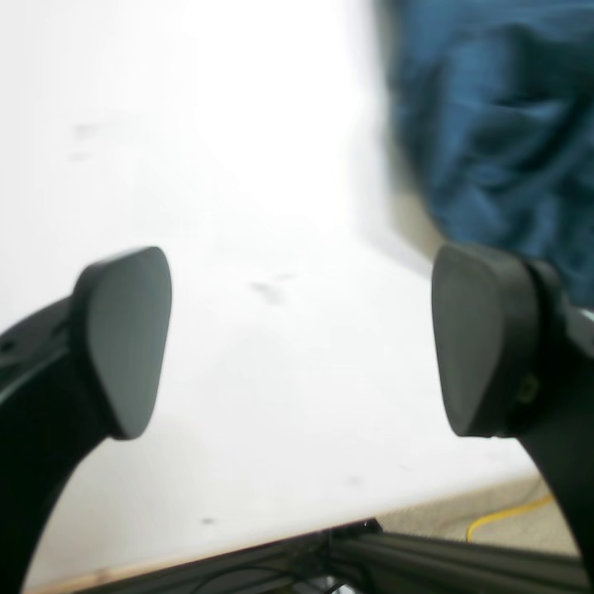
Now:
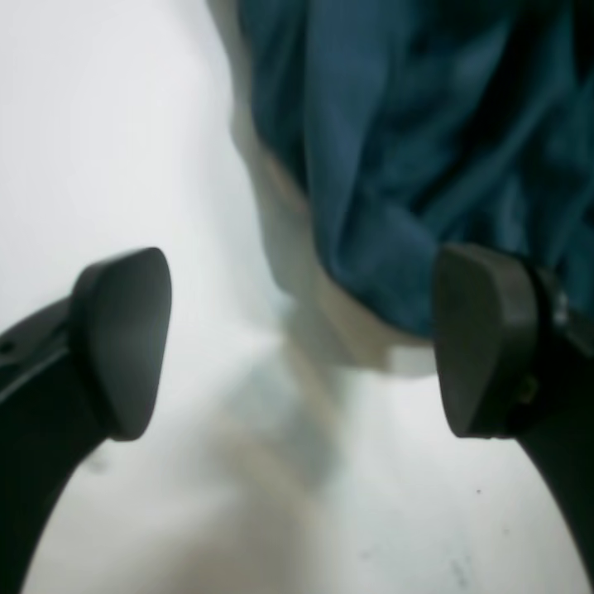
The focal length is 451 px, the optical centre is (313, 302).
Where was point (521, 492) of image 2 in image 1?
hidden
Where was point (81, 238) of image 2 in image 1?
[296, 177]
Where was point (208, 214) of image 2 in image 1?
[369, 179]
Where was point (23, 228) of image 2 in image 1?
[266, 165]
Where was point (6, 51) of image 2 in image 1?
[269, 76]
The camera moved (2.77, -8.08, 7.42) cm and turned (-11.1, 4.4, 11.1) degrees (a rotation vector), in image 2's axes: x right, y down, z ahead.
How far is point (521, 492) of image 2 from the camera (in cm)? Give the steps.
In image 1: hidden, so can't triangulate
Depth by eye ≈ 13.6 cm
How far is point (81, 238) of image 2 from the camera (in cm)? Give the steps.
In image 1: (296, 177)
Lens distortion: small
Without the rotation = (296, 177) rotated by (11.1, -4.4, -11.1) degrees = (224, 85)
Parallax in y = 85 − 238 = -153 px
Pixels from centre = 85 − 302 = -217 px
Depth = (focal length × move down − pixels from centre × move ahead) ÷ parallax = (451 × (-8.08) − (-217) × 7.42) ÷ (-153) = (-3644.08 − (-1610.14)) ÷ (-153) = -2033.94 ÷ (-153) = 13.3 cm
